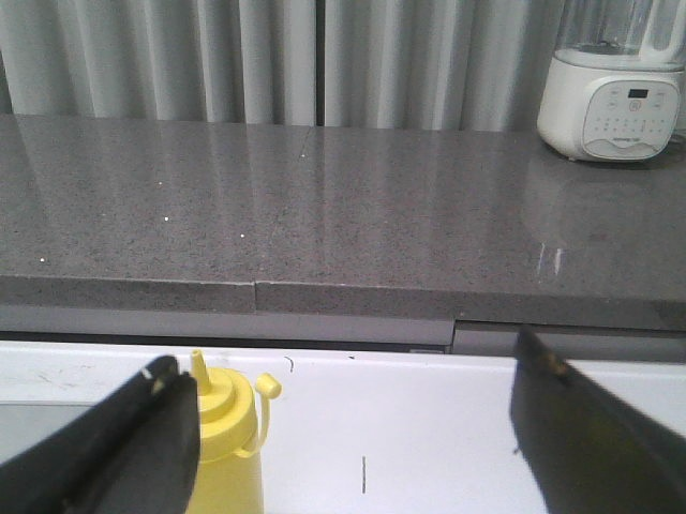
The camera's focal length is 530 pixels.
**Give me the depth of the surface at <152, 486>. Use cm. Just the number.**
9.4

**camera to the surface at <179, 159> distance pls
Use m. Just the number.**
0.919

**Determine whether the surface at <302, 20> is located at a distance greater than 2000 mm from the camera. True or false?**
False.

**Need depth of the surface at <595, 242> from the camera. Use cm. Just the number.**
68.4

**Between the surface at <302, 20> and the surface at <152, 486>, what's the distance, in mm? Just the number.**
1089

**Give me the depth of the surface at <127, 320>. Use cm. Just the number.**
61.6

